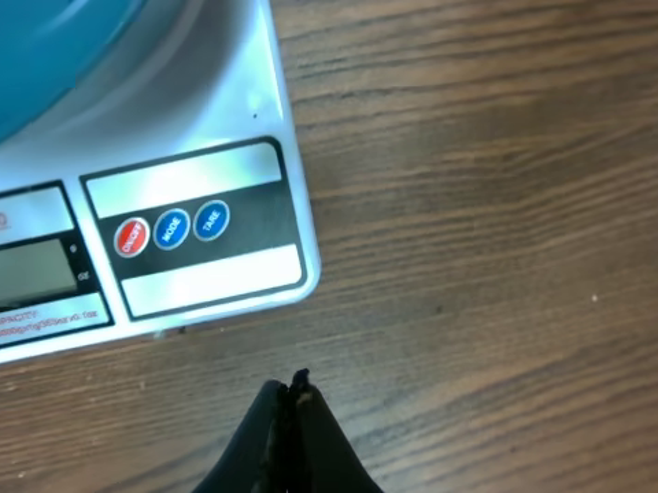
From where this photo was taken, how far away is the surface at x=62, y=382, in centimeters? 17.6
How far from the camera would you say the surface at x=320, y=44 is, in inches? 6.4
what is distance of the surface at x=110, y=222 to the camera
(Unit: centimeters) 14.8
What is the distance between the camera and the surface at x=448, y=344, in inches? 7.6
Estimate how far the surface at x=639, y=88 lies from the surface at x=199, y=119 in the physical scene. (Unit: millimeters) 168
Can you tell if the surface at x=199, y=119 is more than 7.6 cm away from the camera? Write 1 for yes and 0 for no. 1
